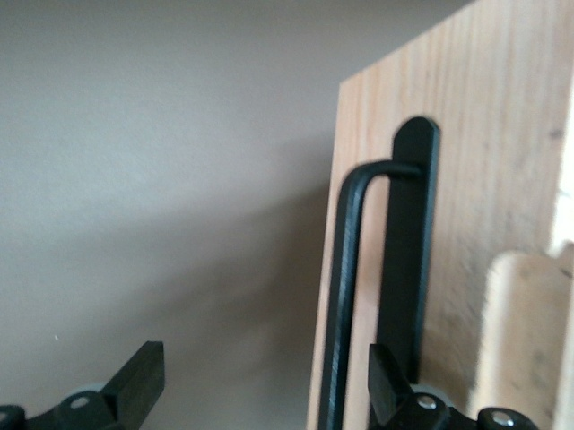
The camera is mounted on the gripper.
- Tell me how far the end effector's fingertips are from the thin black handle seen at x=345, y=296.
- approx 2.0in
